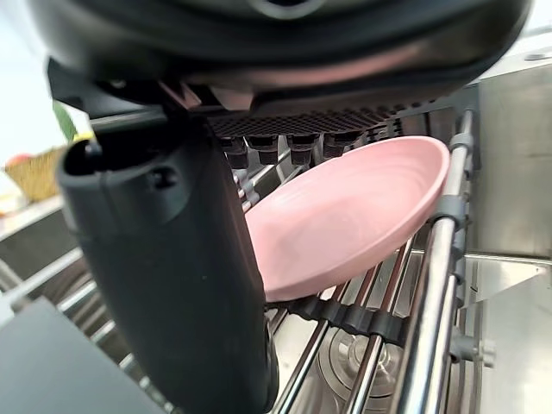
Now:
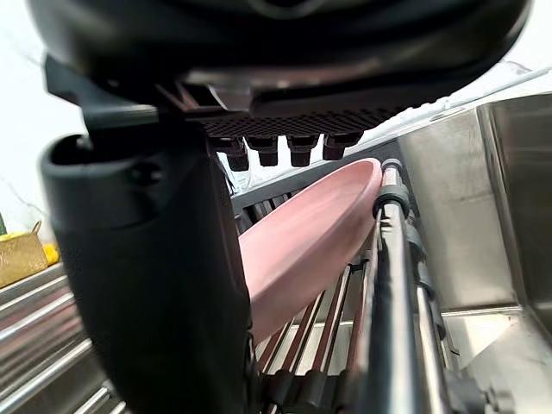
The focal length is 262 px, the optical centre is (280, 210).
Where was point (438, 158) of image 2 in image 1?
[521, 109]
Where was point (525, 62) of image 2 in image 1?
out of view
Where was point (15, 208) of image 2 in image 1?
hidden
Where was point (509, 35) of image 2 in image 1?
on the gripper
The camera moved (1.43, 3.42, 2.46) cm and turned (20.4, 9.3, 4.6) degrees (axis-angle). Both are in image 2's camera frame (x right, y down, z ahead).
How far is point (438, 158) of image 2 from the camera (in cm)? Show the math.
In image 1: (521, 109)
Lens distortion: small
Corrected for the turn = (521, 109) rotated by (-20.4, -9.3, -4.6) degrees = (435, 199)
Shift in y = 199 - 158 = 41 px
Pixels from centre = 199 - 210 = -11 px
Depth = (focal length · move down - pixels from centre · move ahead) / shift = (262 · 3.42 - (-11) · 2.46) / 41 = (896.04 - (-27.06)) / 41 = 923.1 / 41 = 22.5 cm
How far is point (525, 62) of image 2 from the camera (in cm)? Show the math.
In image 1: out of view, so can't triangulate
Depth by eye ≈ 30.4 cm
